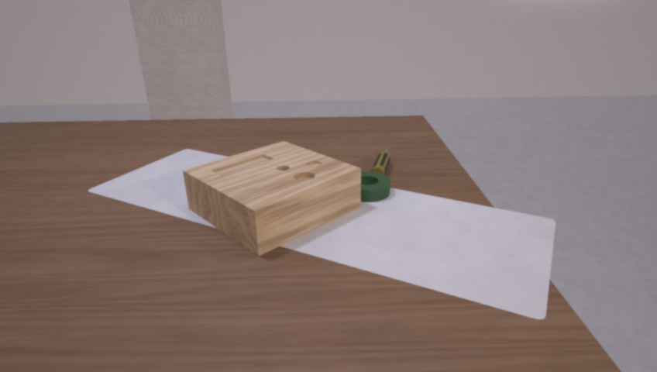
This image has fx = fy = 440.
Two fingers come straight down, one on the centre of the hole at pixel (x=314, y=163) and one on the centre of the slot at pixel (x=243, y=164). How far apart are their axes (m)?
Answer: 0.096
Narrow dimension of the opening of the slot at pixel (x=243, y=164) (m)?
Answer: 0.025
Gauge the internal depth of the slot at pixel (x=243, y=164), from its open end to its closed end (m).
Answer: 0.005
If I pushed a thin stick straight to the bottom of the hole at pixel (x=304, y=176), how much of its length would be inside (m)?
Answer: 0.006
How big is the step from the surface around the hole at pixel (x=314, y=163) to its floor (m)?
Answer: 0.003
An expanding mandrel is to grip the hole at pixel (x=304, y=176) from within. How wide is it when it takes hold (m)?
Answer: 0.027
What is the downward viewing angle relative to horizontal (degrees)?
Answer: 24
